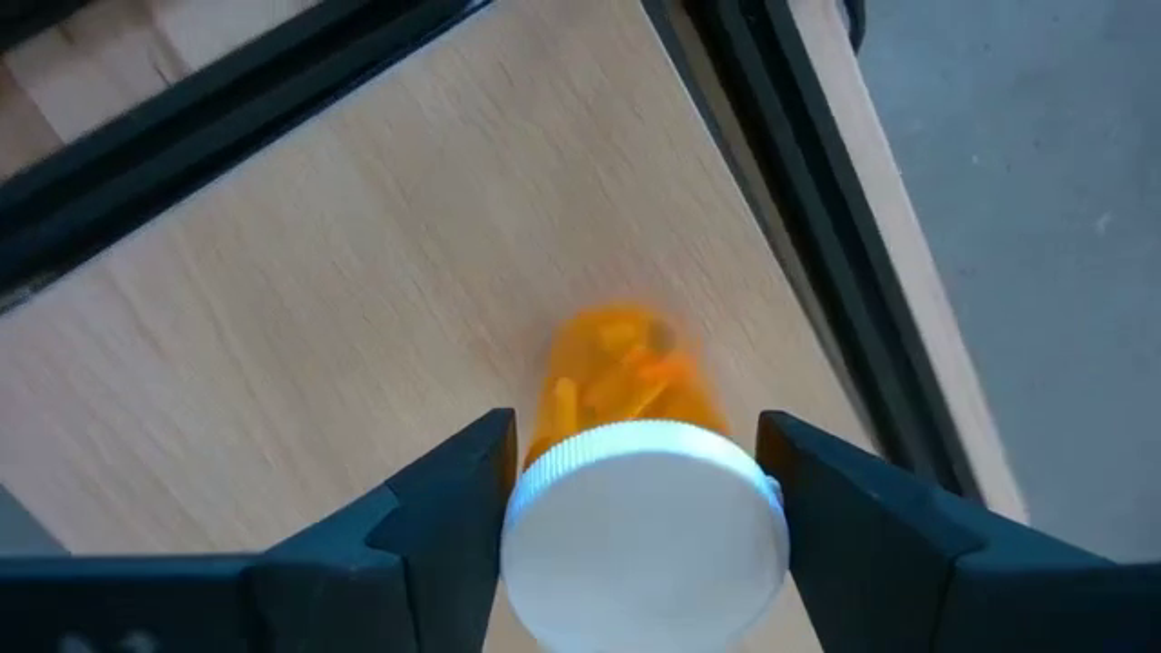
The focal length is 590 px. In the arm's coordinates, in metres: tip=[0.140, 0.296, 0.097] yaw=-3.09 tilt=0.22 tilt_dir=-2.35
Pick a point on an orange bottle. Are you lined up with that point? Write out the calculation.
Orange bottle: pixel (621, 372)
Spot straight below the gripper: (639, 434)
Gap right in the picture ~ 0.004 m
Gap up in the picture ~ 0.002 m
Picture right, in the arm's axes = (cos(yaw), sin(yaw)) = (cos(-3.09), sin(-3.09)) = (-0.999, -0.052)
Picture up, in the arm's axes = (-sin(yaw), cos(yaw)) = (0.052, -0.999)
Move = gap right * picture right + gap up * picture up = 0.004 * (-0.999, -0.052) + 0.002 * (0.052, -0.999) = (-0.004, -0.002) m
Target = tip + move = (0.140, 0.296) + (-0.004, -0.002) = (0.136, 0.294) m
Length of the move = sqrt((-0.004)**2 + (-0.002)**2) = 0.004 m
Lined up (within 0.02 m)? 0.004 < 0.02, so yes
